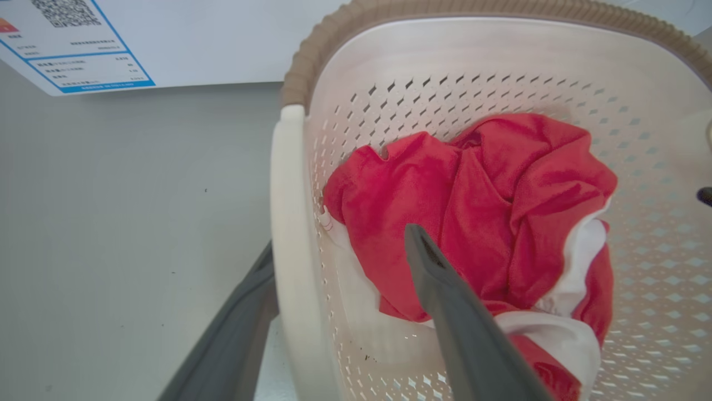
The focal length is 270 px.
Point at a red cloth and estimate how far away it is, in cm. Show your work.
Location: (498, 190)
Opposite edges: (353, 247), (613, 190)
Apparent size = √((613 − 353)² + (247 − 190)²) = 266 px
True size ≈ 18.2 cm
Distance from the camera = focal length × true size ÷ apparent size = 270 × 18.2 ÷ 266 = 18.5 cm
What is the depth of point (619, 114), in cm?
20.0
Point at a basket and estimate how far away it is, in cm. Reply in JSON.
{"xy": [411, 65], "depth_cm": 15.5}
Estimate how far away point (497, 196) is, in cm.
19.1
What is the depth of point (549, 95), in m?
0.203
